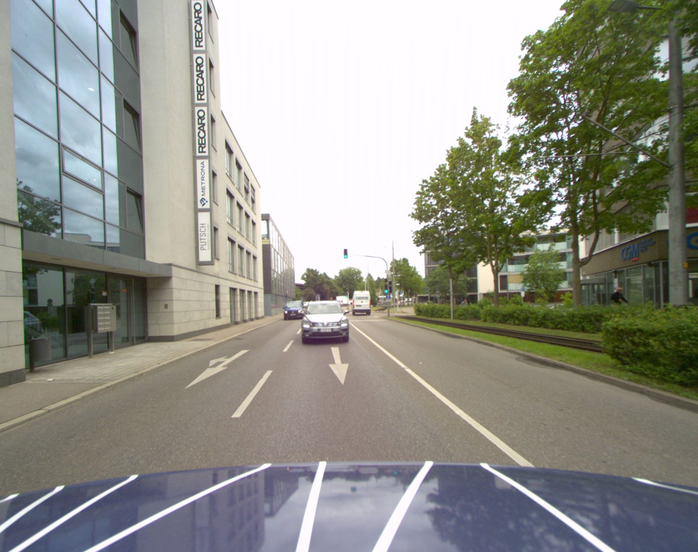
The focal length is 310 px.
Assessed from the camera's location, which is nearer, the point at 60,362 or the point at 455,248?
the point at 60,362

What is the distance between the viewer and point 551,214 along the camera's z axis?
19.2 metres

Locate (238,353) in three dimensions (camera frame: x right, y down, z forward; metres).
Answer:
(-3.97, 2.74, 10.65)

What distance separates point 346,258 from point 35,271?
23104 millimetres

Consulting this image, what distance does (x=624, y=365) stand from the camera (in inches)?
262

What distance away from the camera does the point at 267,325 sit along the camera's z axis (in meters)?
23.4

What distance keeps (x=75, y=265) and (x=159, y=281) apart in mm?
5154

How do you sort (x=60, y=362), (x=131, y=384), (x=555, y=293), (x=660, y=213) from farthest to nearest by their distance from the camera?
1. (x=555, y=293)
2. (x=660, y=213)
3. (x=60, y=362)
4. (x=131, y=384)

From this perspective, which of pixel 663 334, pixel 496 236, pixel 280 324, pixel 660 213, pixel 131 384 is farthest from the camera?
pixel 280 324

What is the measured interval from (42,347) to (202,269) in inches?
391

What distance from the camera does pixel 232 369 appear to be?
25.6 ft

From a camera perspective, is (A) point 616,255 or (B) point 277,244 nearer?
(A) point 616,255

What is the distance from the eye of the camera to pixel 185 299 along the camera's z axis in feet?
45.4

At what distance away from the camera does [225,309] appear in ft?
65.3

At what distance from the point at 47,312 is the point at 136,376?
11.2 feet

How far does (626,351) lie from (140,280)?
1534 cm

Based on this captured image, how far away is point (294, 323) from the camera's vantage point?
24.7m

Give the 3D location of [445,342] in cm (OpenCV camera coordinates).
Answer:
(398, 280, 1335)

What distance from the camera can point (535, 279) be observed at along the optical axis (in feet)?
139

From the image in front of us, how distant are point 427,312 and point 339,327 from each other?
1974cm

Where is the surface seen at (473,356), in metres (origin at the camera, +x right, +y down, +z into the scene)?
(3.78, 2.52, 9.87)

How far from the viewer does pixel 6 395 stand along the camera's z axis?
17.6 ft
